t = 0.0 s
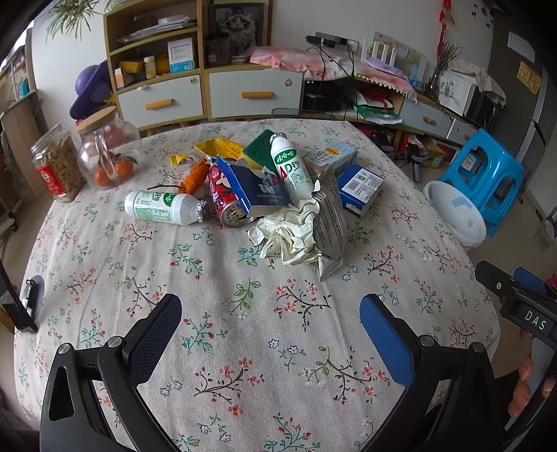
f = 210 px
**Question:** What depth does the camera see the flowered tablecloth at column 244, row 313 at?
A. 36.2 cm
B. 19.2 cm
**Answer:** B. 19.2 cm

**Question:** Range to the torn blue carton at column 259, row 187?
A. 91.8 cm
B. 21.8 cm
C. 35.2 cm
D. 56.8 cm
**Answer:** B. 21.8 cm

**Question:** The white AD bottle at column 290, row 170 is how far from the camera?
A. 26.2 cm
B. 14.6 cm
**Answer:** A. 26.2 cm

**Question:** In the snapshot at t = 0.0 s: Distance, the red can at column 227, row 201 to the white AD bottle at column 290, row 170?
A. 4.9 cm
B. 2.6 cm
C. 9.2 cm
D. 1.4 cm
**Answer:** C. 9.2 cm

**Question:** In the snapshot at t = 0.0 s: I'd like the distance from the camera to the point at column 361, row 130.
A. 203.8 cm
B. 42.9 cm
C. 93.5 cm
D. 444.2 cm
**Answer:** C. 93.5 cm

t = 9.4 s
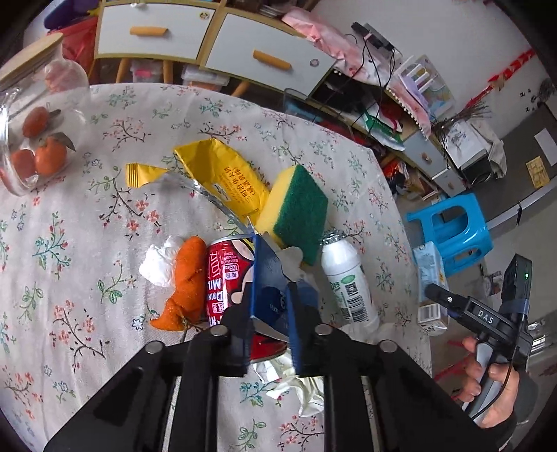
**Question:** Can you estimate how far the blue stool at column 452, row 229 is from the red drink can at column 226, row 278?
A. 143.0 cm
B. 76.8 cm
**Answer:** A. 143.0 cm

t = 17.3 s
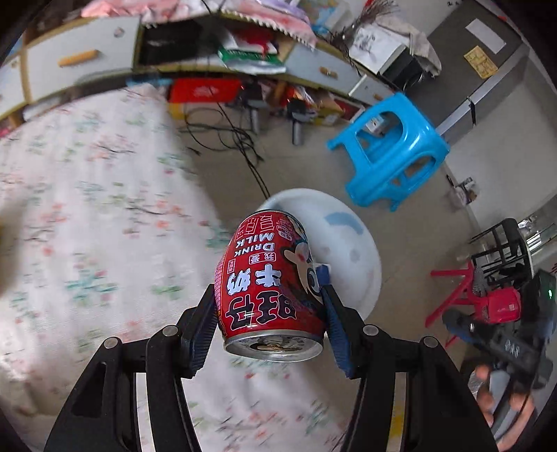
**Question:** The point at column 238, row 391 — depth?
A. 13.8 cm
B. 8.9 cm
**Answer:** A. 13.8 cm

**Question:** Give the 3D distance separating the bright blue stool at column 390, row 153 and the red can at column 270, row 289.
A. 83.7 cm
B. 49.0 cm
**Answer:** A. 83.7 cm

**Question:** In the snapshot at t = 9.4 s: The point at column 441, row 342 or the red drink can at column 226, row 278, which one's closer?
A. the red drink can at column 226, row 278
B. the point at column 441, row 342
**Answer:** A. the red drink can at column 226, row 278

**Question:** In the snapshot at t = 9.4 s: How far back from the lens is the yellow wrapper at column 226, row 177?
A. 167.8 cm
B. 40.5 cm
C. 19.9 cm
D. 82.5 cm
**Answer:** C. 19.9 cm

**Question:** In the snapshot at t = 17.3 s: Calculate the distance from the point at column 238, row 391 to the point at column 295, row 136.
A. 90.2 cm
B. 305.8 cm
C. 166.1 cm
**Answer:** A. 90.2 cm

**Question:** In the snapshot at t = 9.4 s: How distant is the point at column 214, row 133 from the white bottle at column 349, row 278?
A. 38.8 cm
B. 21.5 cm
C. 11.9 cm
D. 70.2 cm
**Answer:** B. 21.5 cm

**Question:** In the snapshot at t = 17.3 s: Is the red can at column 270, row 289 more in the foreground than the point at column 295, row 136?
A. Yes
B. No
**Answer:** A. Yes

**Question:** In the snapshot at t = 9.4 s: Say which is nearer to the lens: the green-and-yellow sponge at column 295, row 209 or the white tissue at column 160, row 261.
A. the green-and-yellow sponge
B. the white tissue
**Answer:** B. the white tissue

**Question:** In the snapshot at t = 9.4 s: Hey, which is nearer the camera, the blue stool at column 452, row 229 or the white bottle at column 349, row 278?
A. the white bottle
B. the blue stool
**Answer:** A. the white bottle

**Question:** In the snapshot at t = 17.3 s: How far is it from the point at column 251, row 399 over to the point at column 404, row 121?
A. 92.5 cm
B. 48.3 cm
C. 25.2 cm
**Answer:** A. 92.5 cm

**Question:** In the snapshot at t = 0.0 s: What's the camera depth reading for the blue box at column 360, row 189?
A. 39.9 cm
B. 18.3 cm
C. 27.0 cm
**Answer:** C. 27.0 cm

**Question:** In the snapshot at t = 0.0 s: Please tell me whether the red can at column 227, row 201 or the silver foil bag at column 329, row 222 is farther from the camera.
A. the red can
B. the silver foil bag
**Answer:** A. the red can

